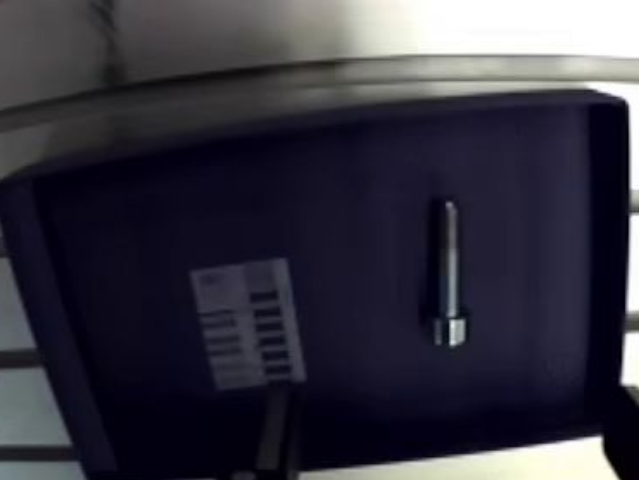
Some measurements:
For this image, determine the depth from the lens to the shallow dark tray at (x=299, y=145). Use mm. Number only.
216

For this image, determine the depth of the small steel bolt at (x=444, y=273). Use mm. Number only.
226

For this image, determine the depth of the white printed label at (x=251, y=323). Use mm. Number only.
244

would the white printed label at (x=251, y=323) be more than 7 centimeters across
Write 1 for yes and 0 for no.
0

